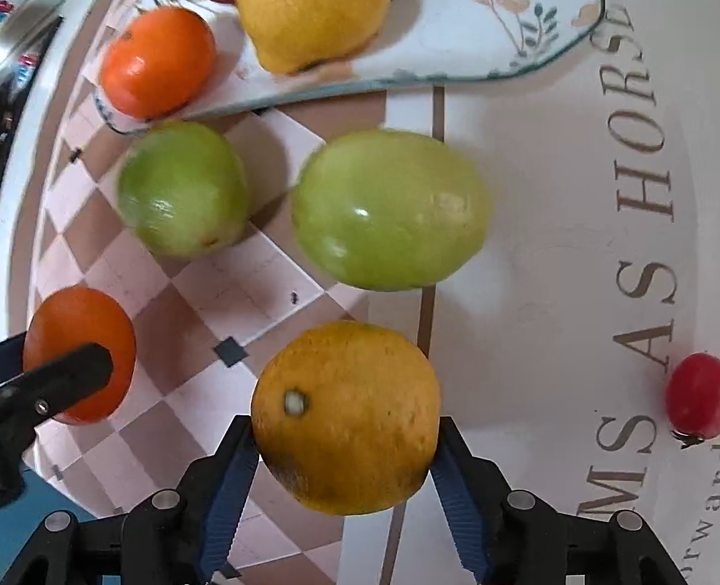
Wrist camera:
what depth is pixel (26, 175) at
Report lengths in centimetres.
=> About 24.0 cm from the camera.
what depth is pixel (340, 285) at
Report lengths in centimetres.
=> About 15.2 cm from the camera.
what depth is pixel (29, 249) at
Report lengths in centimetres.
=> About 22.5 cm from the camera.
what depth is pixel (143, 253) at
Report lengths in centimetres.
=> About 18.3 cm from the camera.
